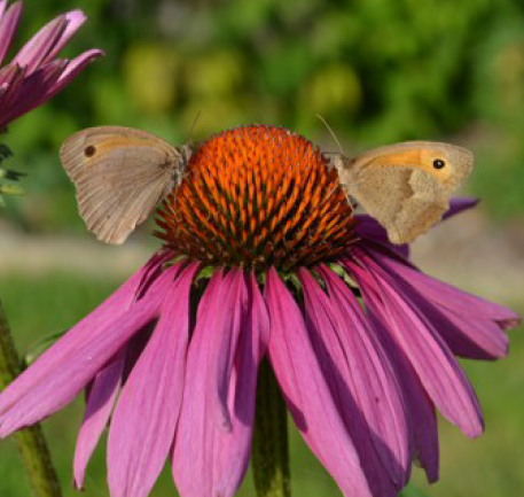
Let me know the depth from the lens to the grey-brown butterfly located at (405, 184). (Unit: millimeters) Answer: It's roughly 296 mm from the lens.
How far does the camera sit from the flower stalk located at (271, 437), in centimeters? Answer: 28.1 cm, roughly.
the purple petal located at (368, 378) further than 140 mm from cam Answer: yes
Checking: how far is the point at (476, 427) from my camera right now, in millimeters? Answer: Approximately 277 mm.
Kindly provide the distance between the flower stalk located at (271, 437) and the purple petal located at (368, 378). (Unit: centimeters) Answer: Around 2.4 cm.
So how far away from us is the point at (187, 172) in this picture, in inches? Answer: 11.9 in from the camera.
